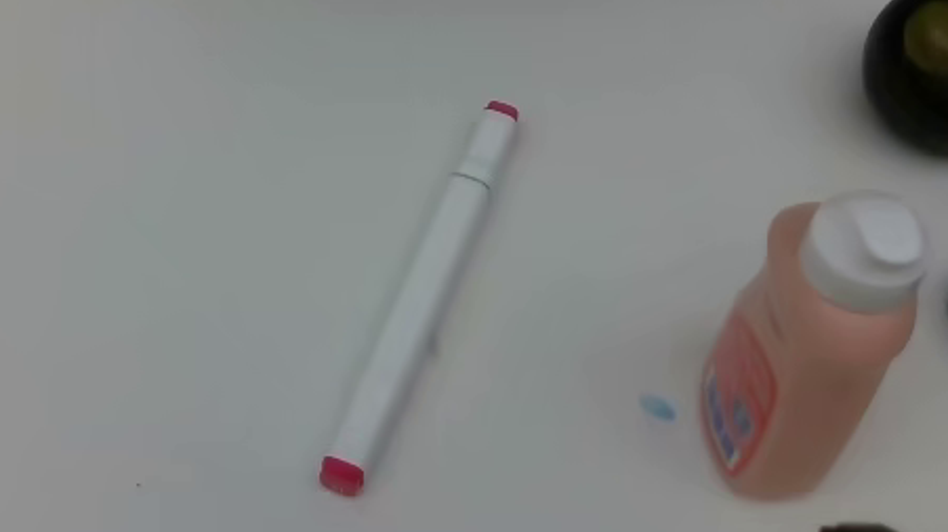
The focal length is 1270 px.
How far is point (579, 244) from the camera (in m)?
0.416
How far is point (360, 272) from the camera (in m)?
0.410
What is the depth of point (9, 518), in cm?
36.3
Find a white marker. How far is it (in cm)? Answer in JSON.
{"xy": [429, 282], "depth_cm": 39.8}
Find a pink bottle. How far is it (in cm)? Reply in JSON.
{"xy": [818, 329], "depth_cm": 31.1}
